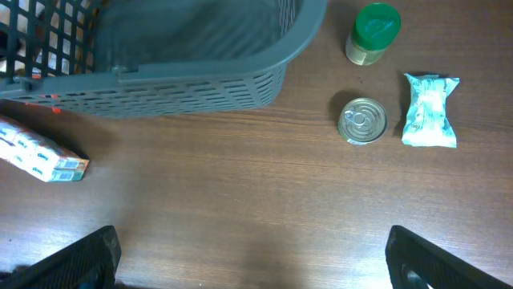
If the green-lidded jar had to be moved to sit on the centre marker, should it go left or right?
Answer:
Left
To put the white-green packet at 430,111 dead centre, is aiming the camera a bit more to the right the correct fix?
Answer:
Yes
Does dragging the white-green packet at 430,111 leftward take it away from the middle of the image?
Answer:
No
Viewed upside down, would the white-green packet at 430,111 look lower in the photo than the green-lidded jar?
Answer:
No
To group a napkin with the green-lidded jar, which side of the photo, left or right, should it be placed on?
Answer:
Right
